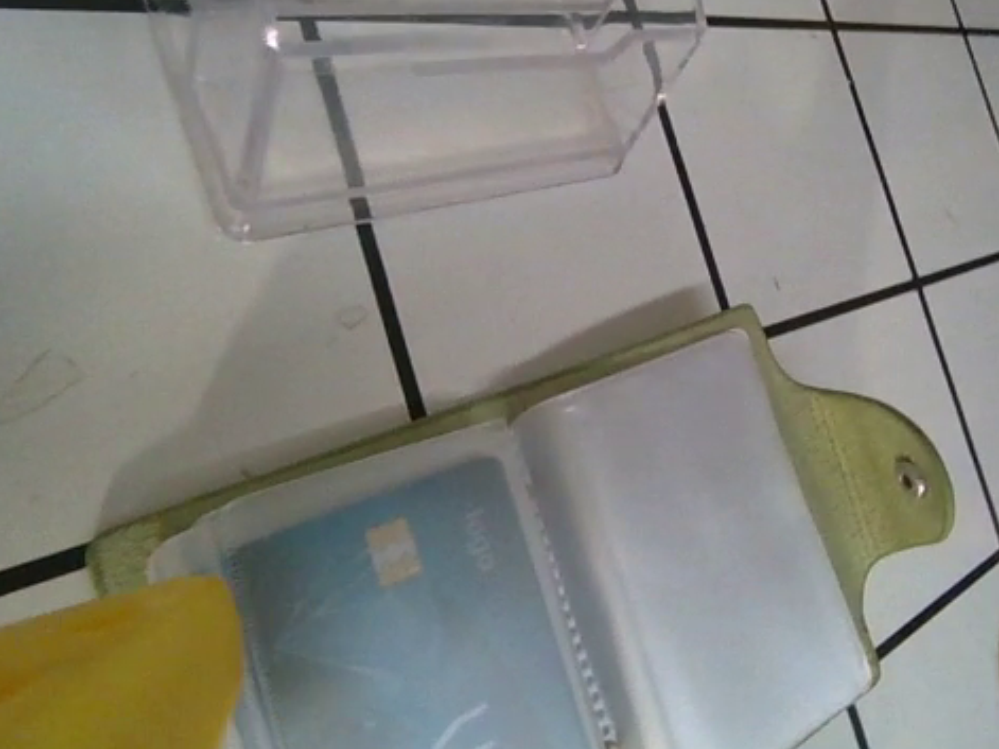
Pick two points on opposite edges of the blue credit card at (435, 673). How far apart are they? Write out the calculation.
Real span ≈ 5.6 cm
Endpoints: (268, 729), (553, 634)
Apparent span = √((553 - 268)² + (729 - 634)²) = 300 px
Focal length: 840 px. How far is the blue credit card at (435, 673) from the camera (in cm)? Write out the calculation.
Distance = focal length · real span / apparent span = 840 · 5.6 / 300 = 15.7 cm
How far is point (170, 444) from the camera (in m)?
0.150
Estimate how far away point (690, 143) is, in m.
0.249
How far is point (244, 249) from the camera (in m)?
0.166
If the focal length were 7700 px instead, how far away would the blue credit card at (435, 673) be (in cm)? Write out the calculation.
Distance = focal length · real span / apparent span = 7700 · 5.6 / 300 = 143.7 cm
